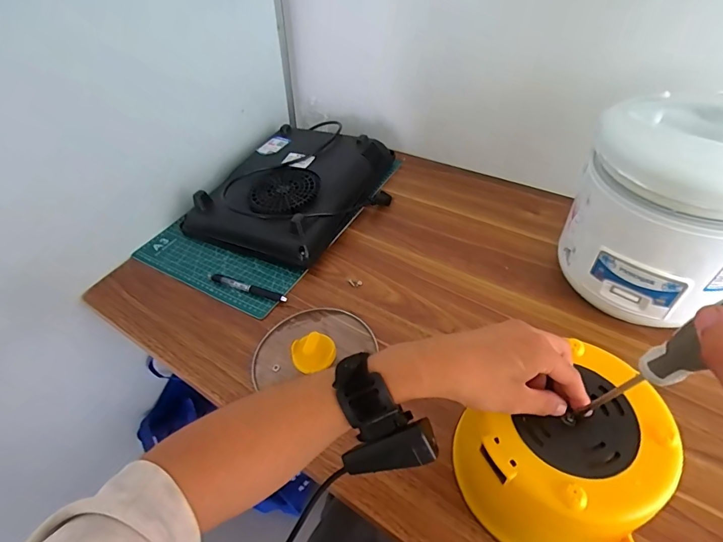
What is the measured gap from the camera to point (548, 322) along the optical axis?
1.760ft

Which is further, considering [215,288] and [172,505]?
[215,288]

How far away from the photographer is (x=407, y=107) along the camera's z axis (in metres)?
0.85

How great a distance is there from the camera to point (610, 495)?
287mm

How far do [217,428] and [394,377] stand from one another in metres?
0.14

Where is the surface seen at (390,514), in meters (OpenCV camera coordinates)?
(0.029, 0.240, 0.397)

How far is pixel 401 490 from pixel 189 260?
499 millimetres

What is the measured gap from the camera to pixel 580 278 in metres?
0.52

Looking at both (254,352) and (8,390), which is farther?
(8,390)

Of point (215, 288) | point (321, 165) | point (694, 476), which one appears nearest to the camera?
point (694, 476)

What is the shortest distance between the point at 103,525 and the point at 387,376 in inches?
8.01

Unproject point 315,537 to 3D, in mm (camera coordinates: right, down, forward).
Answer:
(-64, 373, 563)

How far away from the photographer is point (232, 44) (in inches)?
28.01

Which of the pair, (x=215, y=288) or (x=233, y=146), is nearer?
(x=215, y=288)

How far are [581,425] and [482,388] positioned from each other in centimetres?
10.9

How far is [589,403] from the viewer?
32.0cm

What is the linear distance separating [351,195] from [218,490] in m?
0.53

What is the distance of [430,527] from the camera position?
38.7cm

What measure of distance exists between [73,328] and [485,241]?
0.76 meters

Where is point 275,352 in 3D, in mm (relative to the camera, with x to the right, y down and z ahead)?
(-123, 117, 576)

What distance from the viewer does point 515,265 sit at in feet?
2.00

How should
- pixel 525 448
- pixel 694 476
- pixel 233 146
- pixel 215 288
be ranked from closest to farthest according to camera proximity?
pixel 525 448
pixel 694 476
pixel 215 288
pixel 233 146

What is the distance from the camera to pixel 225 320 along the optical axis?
1.956 ft
